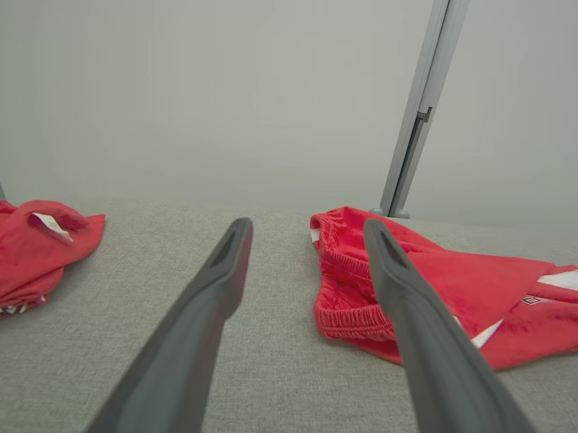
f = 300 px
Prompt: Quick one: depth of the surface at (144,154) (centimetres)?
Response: 71.1 centimetres

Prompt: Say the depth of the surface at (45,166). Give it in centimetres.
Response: 74.0 centimetres

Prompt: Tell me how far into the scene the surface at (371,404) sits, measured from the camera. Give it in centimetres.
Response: 19.4 centimetres

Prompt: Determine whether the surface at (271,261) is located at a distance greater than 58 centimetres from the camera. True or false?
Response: False

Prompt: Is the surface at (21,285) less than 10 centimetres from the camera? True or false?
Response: False

